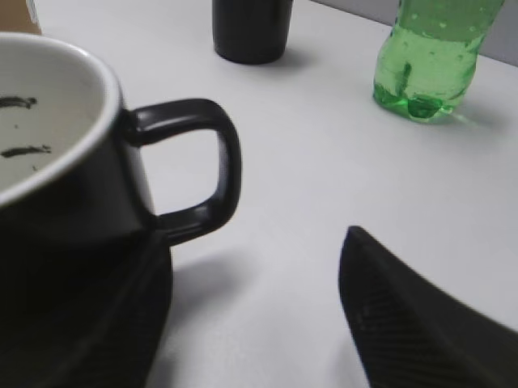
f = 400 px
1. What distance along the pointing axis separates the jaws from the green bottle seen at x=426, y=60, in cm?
Roughly 14.1 centimetres.
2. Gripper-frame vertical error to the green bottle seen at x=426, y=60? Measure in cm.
4.0 centimetres up.
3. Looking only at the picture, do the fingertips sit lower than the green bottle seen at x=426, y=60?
Yes.
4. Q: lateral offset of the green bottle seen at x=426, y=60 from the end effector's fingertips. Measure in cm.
10.3 centimetres to the right.
